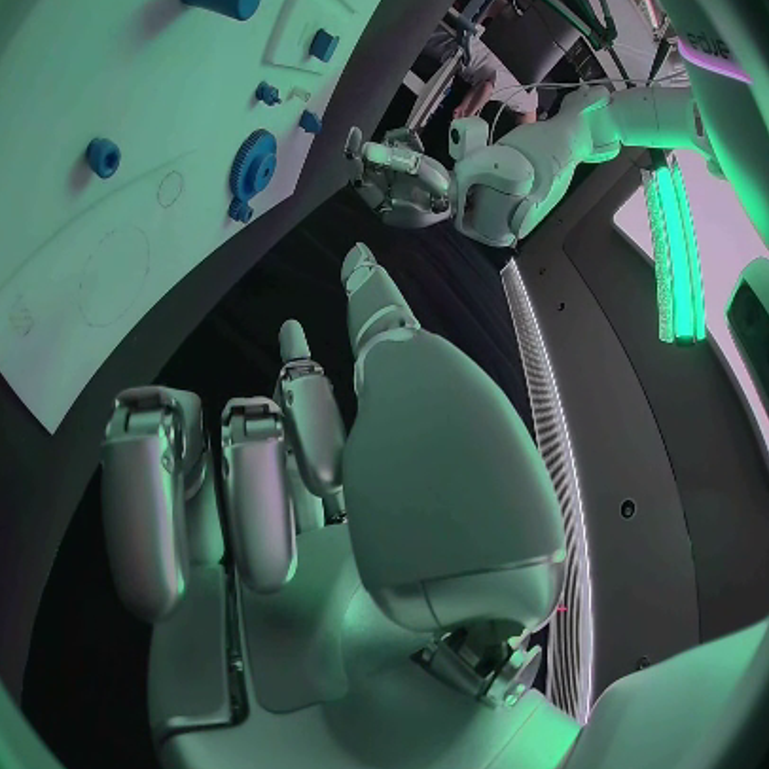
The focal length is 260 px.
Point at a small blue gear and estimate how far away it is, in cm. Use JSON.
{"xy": [256, 160], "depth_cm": 19.7}
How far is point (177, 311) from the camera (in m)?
0.244
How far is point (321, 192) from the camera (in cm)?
54.3
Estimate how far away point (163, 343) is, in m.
0.244
